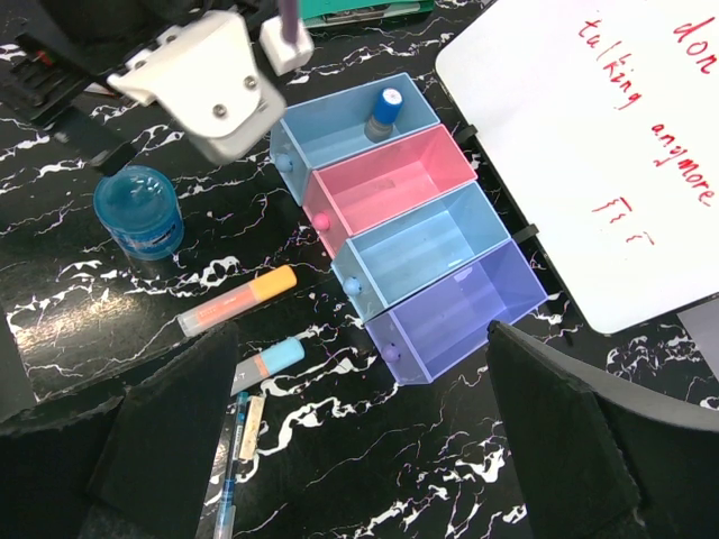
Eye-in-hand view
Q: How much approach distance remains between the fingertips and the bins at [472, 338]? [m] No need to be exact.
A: approximately 0.17 metres
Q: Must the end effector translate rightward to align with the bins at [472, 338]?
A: yes
